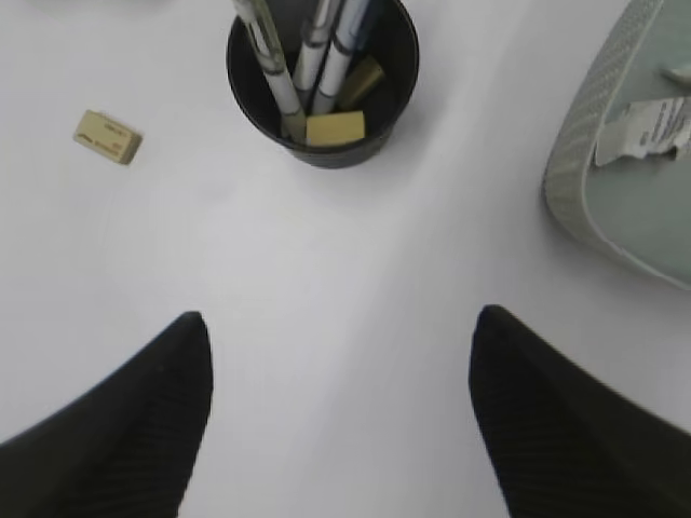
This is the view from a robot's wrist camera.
**Question:** Check whether the distance from the camera to pixel (66, 247) exceeds 79 cm. Reply YES or NO.
**Answer:** NO.

**Question:** Estimate how far from the lens the waste paper at (646, 124) is.
**Answer:** 28.8 cm.

**Question:** What's the depth of pixel (252, 436) in this frame?
**Answer:** 32.8 cm.

